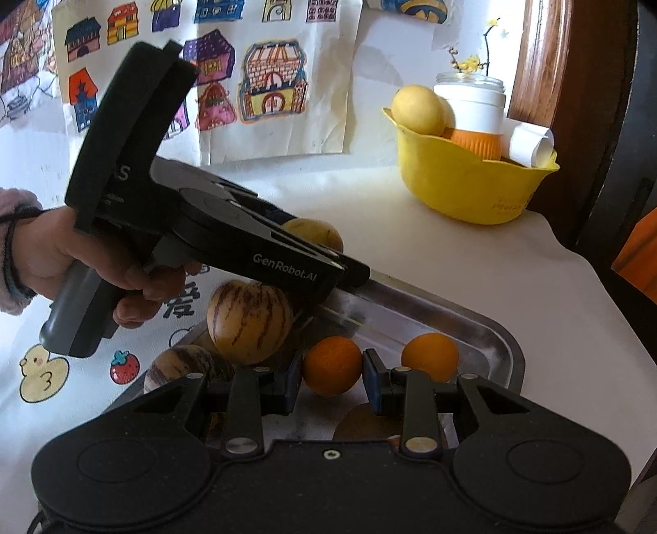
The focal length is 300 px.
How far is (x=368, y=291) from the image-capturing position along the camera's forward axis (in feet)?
0.768

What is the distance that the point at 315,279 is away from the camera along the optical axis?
14.6 cm

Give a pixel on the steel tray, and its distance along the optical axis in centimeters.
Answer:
(498, 341), 18.8 centimeters

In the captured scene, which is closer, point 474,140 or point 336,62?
point 474,140

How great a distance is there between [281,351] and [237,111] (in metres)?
0.281

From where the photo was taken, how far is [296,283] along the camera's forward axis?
0.142m

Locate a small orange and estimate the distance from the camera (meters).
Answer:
(331,365), 0.133 meters

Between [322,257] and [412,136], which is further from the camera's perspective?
[412,136]

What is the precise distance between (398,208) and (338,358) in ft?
0.808

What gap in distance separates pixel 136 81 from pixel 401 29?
0.369 m

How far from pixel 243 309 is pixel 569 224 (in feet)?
1.868

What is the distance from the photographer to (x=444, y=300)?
0.217 metres

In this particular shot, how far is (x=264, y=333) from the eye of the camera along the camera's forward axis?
163mm

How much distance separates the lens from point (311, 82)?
1.026 ft

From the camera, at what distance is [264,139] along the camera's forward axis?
13.58 inches

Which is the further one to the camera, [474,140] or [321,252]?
[474,140]

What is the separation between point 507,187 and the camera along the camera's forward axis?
255mm

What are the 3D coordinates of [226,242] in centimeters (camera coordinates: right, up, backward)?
(-4.1, 1.6, -11.7)

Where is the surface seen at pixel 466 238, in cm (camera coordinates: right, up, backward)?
(14.2, 4.7, -30.1)
